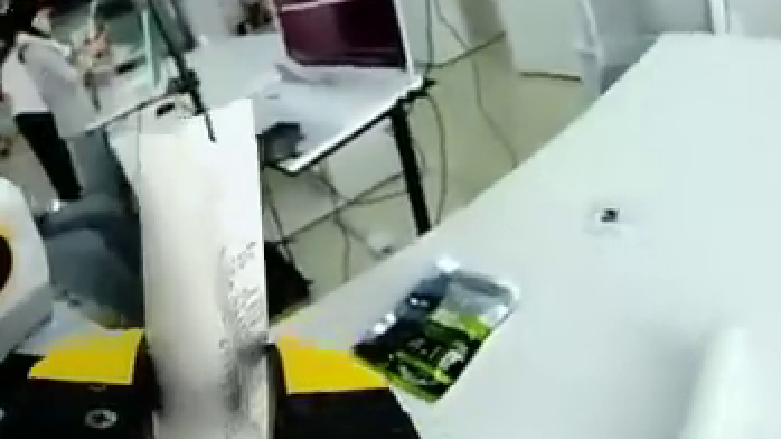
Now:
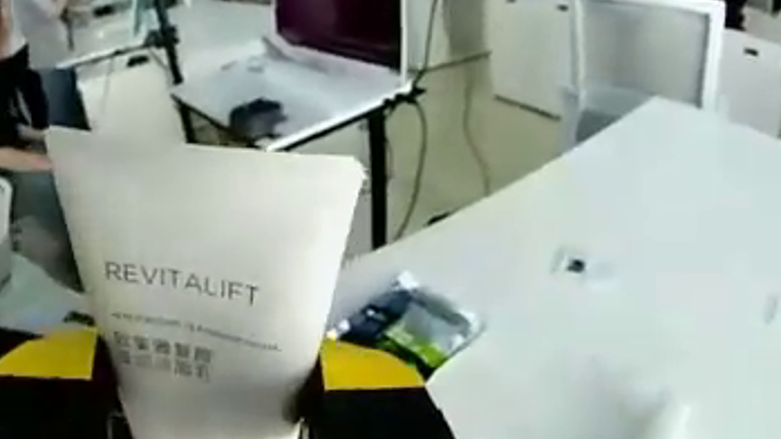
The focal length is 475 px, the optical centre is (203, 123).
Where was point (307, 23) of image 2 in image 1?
[314, 42]
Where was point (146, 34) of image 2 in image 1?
[167, 82]
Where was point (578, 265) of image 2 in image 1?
[611, 214]
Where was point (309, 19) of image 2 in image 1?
[315, 37]
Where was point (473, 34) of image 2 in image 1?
[487, 17]
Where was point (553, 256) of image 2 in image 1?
[586, 212]
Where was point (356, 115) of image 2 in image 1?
[372, 119]
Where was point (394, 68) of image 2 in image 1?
[402, 67]
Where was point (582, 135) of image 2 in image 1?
[604, 90]
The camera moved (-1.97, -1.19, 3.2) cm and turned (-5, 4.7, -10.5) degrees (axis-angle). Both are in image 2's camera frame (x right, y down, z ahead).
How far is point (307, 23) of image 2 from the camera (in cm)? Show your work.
Same point in image 1: (314, 42)
Lens distortion: small
With the camera's turn undone = (314, 42) rotated by (5, -4.7, 10.5) degrees = (292, 19)
Disparity in x = 292 − 307 = -15 px
Pixels from centre = 292 − 203 = 89 px
Depth = (focal length × move right − pixels from centre × move ahead) / disparity = (475 × (-1.97) − 89 × 3.2) / (-15) = (-935.75 − 284.8) / (-15) = -1220.55 / (-15) = 81.4 cm
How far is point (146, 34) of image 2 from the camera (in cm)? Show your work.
Same point in image 1: (167, 82)
Lens distortion: small
With the camera's turn undone = (167, 82) rotated by (5, -4.7, 10.5) degrees = (139, 30)
Disparity in x = 139 − 146 = -7 px, too small to triangulate
Depth by eye ≈ 145.7 cm
